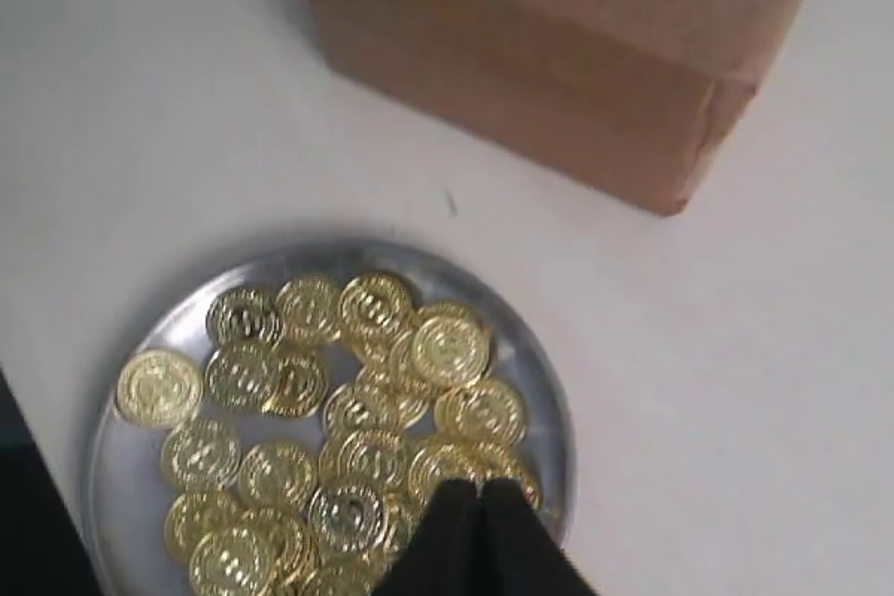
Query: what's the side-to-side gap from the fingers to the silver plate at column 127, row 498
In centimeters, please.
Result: About 14.3 cm to the left, I think.
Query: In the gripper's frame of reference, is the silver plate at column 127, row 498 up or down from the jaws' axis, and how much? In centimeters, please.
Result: Move 9.9 cm down.
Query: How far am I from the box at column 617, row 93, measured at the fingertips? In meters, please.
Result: 0.212 m, roughly.
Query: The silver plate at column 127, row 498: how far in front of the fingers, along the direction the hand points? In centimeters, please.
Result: Around 16.3 cm to go.
